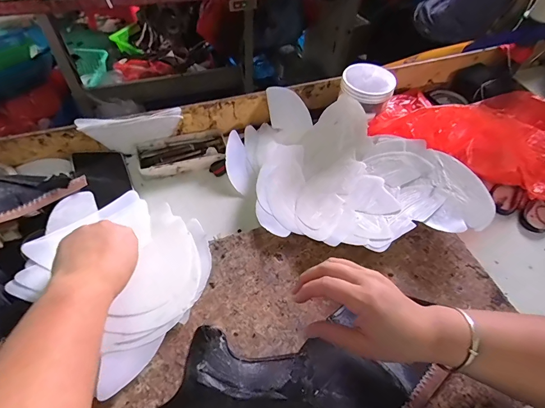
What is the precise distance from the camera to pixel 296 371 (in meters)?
0.351

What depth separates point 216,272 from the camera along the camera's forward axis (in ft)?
1.394

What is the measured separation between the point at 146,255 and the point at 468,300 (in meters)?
0.411

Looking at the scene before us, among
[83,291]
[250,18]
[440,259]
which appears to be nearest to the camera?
[83,291]

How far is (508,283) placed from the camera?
478 millimetres

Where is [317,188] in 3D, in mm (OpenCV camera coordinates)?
(68, -24, 510)

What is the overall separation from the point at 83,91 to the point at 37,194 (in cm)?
130.7

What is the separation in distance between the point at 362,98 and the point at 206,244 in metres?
0.337

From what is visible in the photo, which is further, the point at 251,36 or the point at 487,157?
the point at 251,36

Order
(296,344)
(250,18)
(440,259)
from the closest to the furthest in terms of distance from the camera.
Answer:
(296,344) → (440,259) → (250,18)

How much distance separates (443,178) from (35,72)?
67.75 inches

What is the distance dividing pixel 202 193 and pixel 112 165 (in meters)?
0.158

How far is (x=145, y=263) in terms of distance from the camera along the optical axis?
0.422m

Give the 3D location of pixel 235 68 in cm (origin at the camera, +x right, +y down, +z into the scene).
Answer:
(-19.8, -72.3, 178.9)

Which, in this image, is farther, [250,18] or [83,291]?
[250,18]

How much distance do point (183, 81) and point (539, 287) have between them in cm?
177.3

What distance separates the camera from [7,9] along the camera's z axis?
0.954 metres

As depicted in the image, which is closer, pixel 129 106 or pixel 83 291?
pixel 83 291

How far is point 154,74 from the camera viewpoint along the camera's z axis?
179.3 centimetres

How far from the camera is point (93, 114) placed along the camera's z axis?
1.583 metres

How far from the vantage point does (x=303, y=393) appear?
0.339 m

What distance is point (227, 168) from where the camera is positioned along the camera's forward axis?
1.795 ft

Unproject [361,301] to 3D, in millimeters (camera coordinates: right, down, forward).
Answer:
(77, 85, 291)
